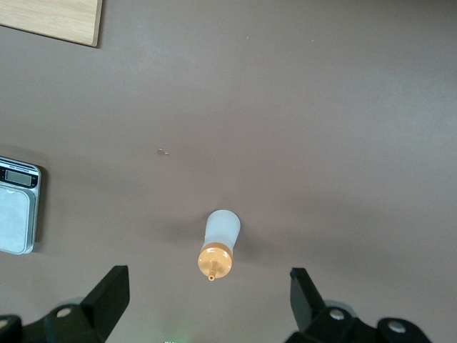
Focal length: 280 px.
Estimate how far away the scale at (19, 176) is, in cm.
59.9
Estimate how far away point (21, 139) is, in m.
0.574
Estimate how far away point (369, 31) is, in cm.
49.5
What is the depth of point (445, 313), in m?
0.595
